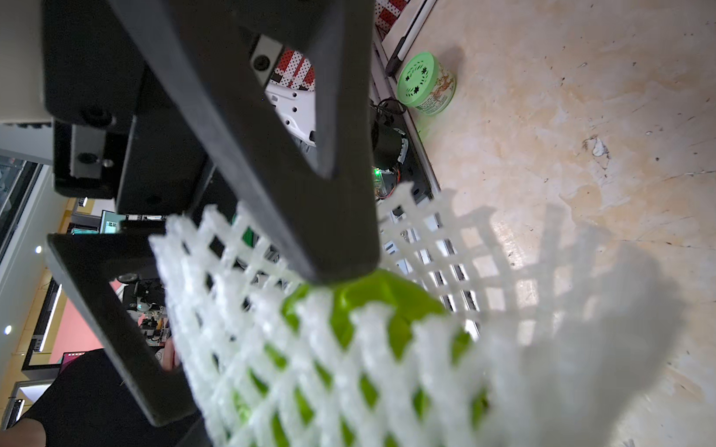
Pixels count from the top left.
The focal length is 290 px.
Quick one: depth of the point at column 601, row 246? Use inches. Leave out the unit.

10.4

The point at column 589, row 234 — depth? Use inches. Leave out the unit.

10.7

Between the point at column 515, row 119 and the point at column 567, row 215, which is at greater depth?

point at column 515, row 119

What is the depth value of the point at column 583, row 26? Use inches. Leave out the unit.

12.2

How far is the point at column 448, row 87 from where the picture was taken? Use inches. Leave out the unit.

16.3

